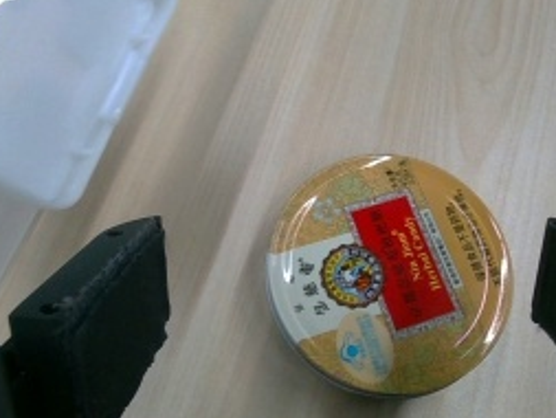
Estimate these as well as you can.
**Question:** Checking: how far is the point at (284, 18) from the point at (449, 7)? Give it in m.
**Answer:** 0.071 m

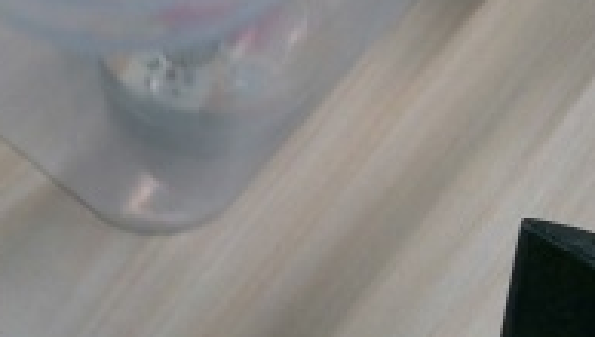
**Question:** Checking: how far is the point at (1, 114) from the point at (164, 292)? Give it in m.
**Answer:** 0.079 m

